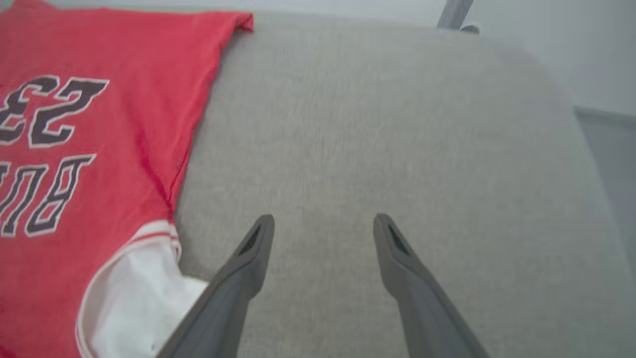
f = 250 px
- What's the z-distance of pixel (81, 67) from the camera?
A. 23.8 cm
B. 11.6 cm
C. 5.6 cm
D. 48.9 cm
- A
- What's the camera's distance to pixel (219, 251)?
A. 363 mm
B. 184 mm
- B
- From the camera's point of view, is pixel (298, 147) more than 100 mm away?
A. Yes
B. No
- A
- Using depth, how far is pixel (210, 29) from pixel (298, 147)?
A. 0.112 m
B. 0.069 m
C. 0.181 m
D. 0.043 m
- C
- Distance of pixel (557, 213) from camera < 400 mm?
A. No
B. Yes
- B
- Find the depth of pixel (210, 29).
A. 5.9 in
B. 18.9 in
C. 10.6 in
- C
